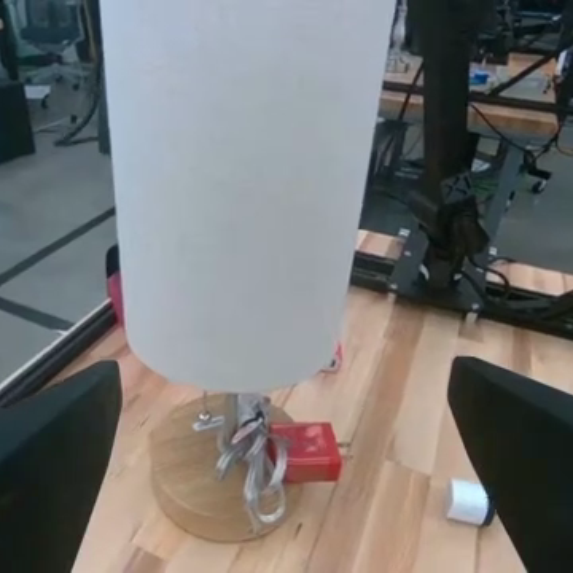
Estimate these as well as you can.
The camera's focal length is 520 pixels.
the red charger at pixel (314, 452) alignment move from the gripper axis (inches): 1.8 right, 8.5 down
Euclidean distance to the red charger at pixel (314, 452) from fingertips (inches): 13.5
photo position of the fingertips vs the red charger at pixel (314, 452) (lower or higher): higher
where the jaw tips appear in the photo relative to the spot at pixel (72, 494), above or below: above
